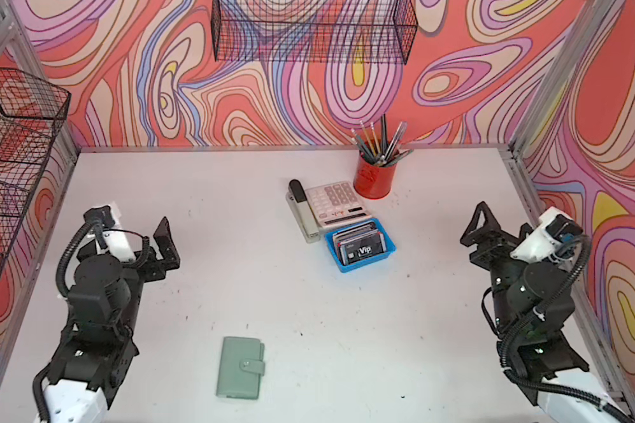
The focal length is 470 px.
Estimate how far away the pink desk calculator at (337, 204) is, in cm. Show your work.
Edges: (313, 209), (361, 198)
Real size ≈ 12.3 cm
Apparent size = √((361 - 313)² + (209 - 198)²) = 49 px
Depth = focal length · real size / apparent size = 470 · 12.3 / 49 = 118.0 cm
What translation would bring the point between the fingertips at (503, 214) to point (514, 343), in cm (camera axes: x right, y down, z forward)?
-6.5, 16.1, -16.5
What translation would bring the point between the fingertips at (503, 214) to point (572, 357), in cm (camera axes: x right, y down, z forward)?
0.2, 17.5, -18.0
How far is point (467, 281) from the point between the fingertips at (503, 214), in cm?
26.7
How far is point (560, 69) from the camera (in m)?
1.088
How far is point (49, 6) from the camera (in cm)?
97.4
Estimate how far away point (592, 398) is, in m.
0.535
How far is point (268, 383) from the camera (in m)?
0.850
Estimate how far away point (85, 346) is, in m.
0.581
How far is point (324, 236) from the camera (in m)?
1.037
